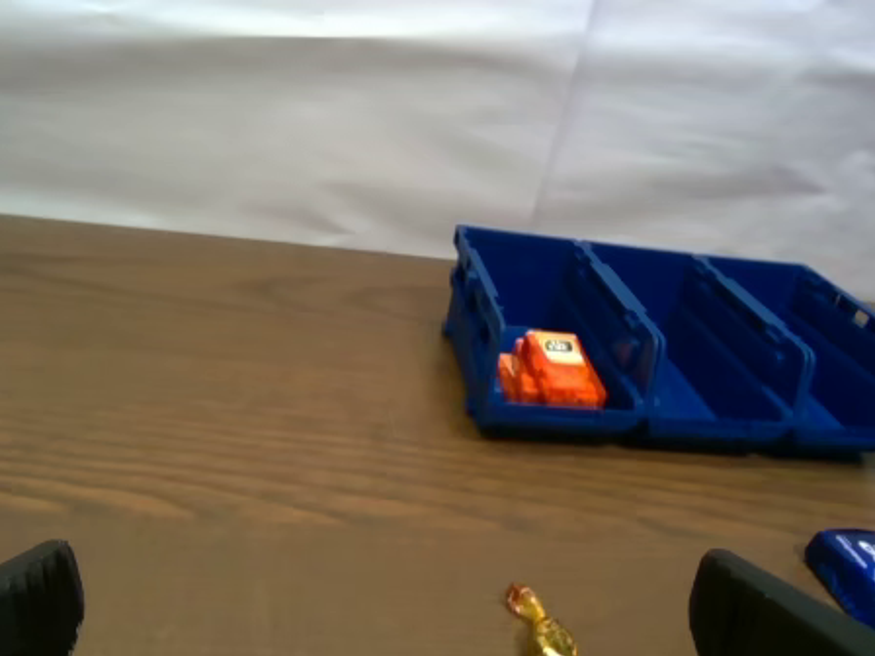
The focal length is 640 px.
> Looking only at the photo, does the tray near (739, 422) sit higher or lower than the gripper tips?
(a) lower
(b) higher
(b) higher
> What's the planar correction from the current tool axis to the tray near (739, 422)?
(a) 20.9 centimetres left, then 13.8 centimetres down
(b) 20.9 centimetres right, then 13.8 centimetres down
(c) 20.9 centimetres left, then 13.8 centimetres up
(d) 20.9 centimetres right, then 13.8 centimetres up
(b) 20.9 centimetres right, then 13.8 centimetres down
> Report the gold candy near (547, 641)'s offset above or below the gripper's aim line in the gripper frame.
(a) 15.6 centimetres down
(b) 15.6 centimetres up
(a) 15.6 centimetres down
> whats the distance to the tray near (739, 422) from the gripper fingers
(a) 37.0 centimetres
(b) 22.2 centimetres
(a) 37.0 centimetres
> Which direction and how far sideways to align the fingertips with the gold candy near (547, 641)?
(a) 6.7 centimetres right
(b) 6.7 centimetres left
(a) 6.7 centimetres right
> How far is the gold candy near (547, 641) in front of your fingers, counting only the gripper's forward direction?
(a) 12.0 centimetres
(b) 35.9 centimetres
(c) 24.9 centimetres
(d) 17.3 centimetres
(a) 12.0 centimetres
